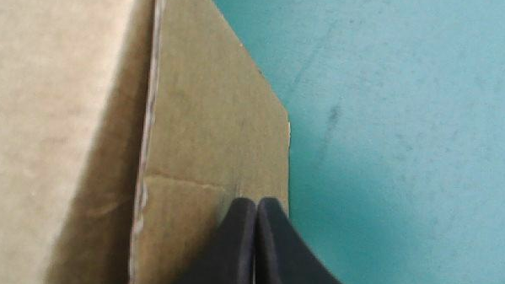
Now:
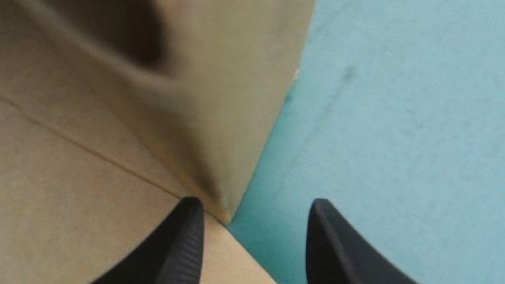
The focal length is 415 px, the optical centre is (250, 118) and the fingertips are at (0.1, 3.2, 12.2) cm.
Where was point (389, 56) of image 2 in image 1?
[368, 85]
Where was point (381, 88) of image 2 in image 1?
[366, 120]
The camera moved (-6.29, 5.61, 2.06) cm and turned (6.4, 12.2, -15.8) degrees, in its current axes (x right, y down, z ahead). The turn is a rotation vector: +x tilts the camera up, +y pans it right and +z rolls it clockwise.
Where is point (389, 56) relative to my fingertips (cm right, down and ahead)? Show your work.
Match in image 1: (368, 85)
Lens distortion: small
Without the rotation = (368, 85) rotated by (-6.4, -12.2, 15.8) degrees = (276, 152)
Disparity in x = 276 - 389 = -113 px
Pixels from centre = 276 - 250 = 26 px
Depth = (focal length * move right - pixels from centre * move ahead) / disparity = (415 * (-6.29) - 26 * 2.06) / (-113) = (-2610.35 - 53.56) / (-113) = -2663.91 / (-113) = 23.6 cm
Right of the camera = (x - centre x) * depth / focal length = (389 - 250) * 23.6 / 415 = 7.9 cm
Down from the camera = (y - centre y) * depth / focal length = (56 - 118) * 23.6 / 415 = -3.5 cm
Offset = (right, down, depth) - fingertips = (7.9, -3.5, 23.6) - (0.1, 3.2, 12.2) = (7.8, -6.7, 11.4) cm
Would closing now pinch that exact spot? no
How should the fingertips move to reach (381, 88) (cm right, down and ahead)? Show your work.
Match in image 1: (366, 120)
Lens distortion: small
Without the rotation = (366, 120) rotated by (-6.4, -12.2, 15.8) degrees = (265, 184)
Disparity in x = 265 - 381 = -116 px
Pixels from centre = 265 - 250 = 15 px
Depth = (focal length * move right - pixels from centre * move ahead) / disparity = (415 * (-6.29) - 15 * 2.06) / (-116) = (-2610.35 - 30.9) / (-116) = -2641.25 / (-116) = 22.8 cm
Right of the camera = (x - centre x) * depth / focal length = (381 - 250) * 22.8 / 415 = 7.2 cm
Down from the camera = (y - centre y) * depth / focal length = (88 - 118) * 22.8 / 415 = -1.6 cm
Offset = (right, down, depth) - fingertips = (7.2, -1.6, 22.8) - (0.1, 3.2, 12.2) = (7.1, -4.8, 10.6) cm
Would closing now pinch that exact spot? no
